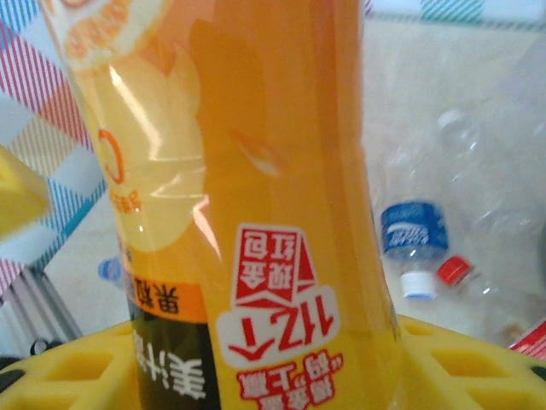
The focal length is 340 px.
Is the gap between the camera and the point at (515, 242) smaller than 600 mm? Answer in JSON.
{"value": true}

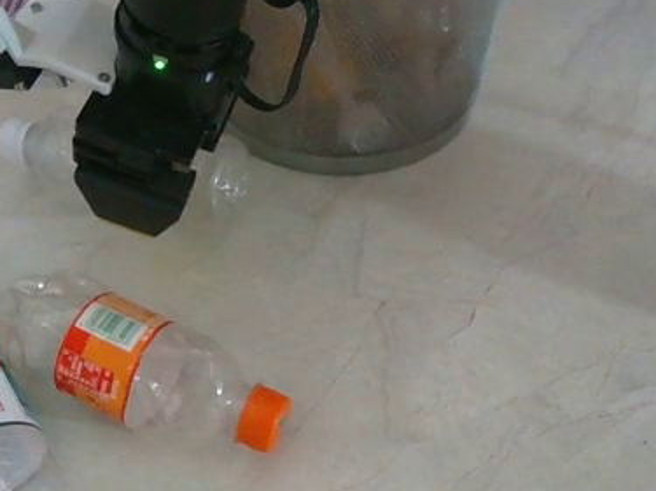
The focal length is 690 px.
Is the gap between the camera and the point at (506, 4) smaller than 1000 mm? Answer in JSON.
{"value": true}

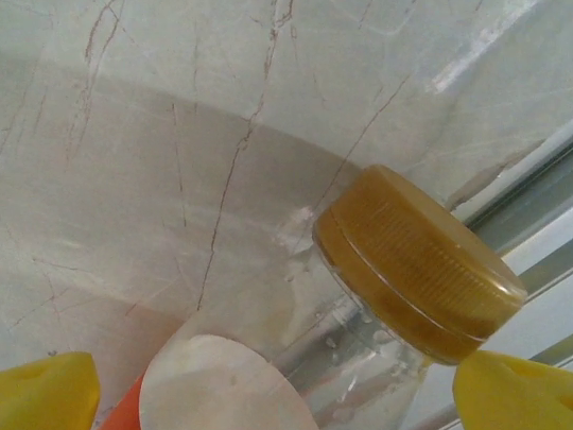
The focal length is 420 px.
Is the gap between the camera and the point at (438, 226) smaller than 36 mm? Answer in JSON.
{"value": false}

